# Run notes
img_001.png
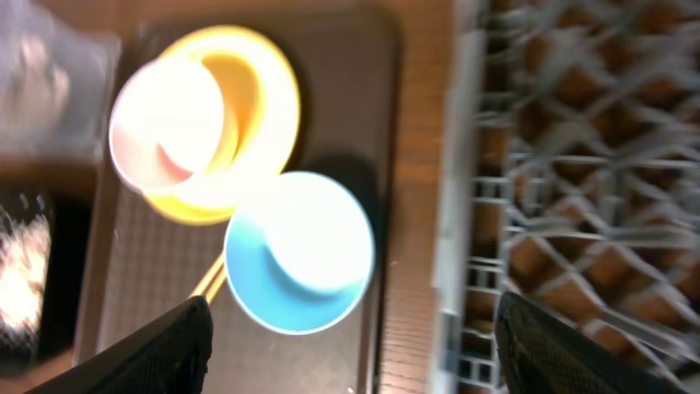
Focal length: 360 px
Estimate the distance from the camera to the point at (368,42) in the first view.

0.319 m

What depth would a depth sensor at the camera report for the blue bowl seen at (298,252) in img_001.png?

0.308 m

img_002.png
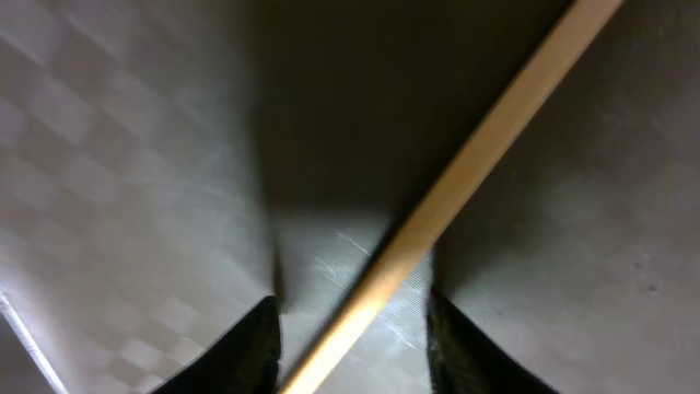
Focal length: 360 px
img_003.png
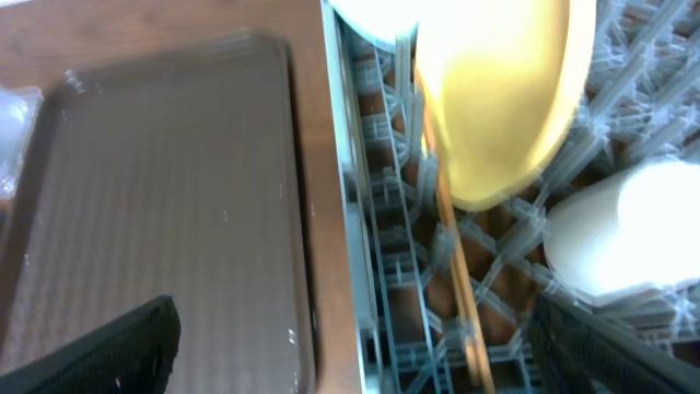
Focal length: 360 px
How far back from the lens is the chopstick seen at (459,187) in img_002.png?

0.078 m

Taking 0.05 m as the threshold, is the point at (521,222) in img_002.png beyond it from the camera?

Yes

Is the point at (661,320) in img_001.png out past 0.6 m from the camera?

No

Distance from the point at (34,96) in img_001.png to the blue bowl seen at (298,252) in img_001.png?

0.384 m

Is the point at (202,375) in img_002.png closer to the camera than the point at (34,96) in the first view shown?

Yes

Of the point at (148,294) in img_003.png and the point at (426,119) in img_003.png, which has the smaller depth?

The point at (426,119) in img_003.png

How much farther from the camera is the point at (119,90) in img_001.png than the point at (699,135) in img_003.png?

0.102 m

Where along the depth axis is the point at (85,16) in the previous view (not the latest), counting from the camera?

0.070 m

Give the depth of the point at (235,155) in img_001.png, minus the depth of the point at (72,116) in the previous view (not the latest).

0.258 m

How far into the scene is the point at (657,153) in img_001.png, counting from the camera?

0.243 m

